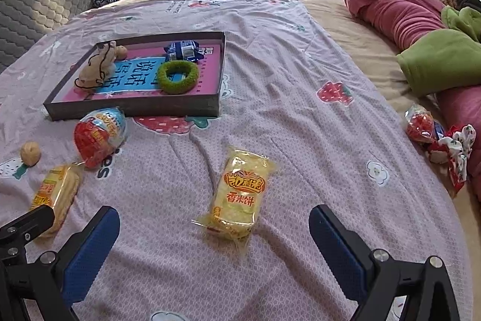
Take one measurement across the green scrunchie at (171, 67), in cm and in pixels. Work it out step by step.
True size ≈ 6.5 cm
Edge pixels: (156, 77), (198, 77)
Apparent size = 198 − 156 = 42 px
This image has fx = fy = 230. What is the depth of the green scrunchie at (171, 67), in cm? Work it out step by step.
Depth = focal length × true size / apparent size = 230 × 6.5 / 42 = 35.6 cm
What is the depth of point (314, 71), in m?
0.374
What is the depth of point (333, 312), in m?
0.125
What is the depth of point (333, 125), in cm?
27.1
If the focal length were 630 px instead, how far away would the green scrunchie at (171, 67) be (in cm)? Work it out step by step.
Depth = focal length × true size / apparent size = 630 × 6.5 / 42 = 97.5 cm
